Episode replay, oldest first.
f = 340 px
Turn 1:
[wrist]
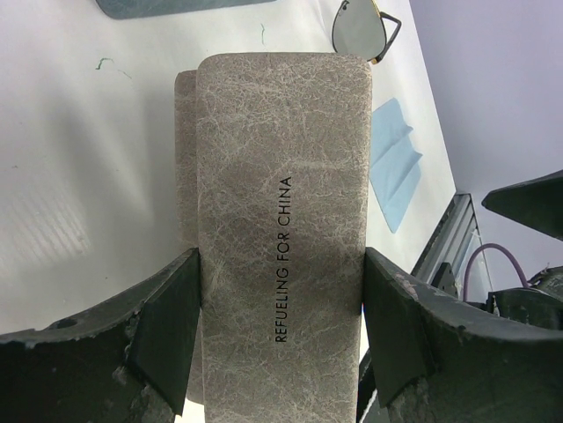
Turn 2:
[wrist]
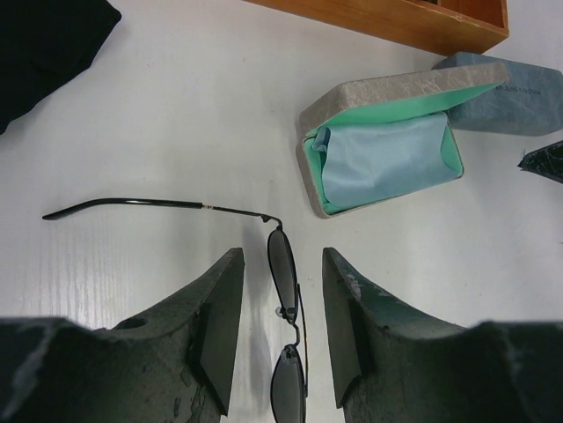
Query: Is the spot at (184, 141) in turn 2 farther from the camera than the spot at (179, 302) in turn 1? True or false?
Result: true
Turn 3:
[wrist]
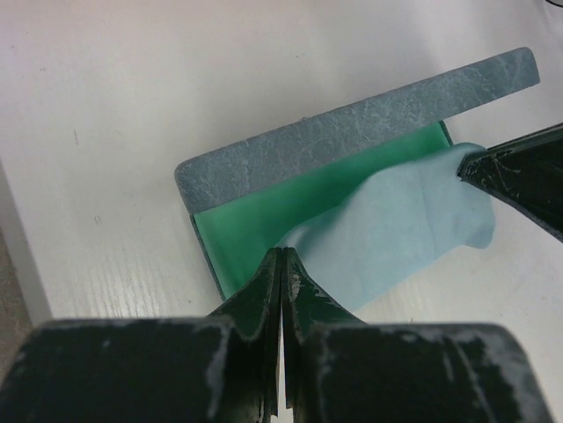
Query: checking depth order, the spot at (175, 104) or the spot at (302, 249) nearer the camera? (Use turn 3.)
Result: the spot at (302, 249)
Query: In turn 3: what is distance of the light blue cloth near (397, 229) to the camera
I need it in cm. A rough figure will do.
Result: 17 cm
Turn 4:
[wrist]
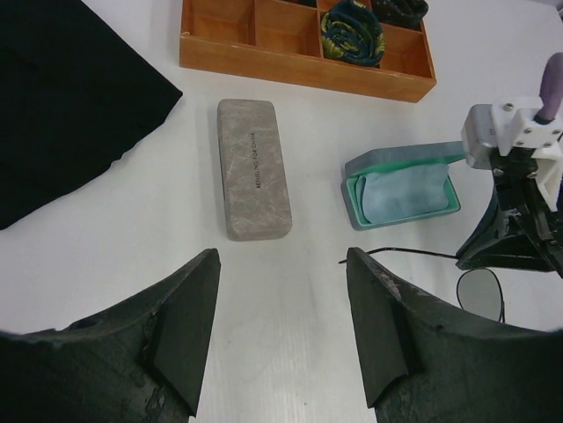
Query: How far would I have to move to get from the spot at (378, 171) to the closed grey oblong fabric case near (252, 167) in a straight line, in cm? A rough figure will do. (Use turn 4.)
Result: 15 cm
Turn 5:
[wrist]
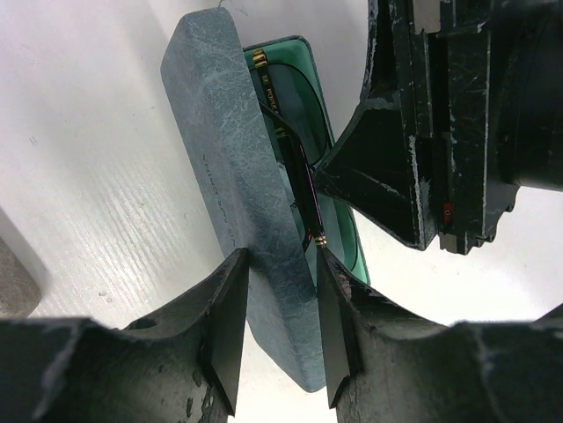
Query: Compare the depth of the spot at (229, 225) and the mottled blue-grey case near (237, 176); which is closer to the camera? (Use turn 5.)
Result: the mottled blue-grey case near (237, 176)
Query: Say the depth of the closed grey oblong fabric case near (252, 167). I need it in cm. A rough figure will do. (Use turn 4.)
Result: 37 cm
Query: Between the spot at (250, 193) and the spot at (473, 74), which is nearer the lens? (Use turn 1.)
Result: the spot at (250, 193)
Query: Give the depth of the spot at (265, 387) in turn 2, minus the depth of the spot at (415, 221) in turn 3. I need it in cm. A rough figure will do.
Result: 7 cm
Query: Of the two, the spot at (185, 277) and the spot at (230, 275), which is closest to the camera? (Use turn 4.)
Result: the spot at (185, 277)
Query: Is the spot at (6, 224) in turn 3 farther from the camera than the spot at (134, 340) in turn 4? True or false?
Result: true
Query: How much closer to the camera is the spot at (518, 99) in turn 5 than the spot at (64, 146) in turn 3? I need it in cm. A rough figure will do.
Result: 8 cm
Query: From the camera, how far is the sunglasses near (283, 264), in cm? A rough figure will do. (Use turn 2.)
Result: 22 cm
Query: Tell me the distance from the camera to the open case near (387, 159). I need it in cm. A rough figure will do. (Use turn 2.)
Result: 30 cm
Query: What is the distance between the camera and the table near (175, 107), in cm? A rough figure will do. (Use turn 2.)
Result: 25 cm
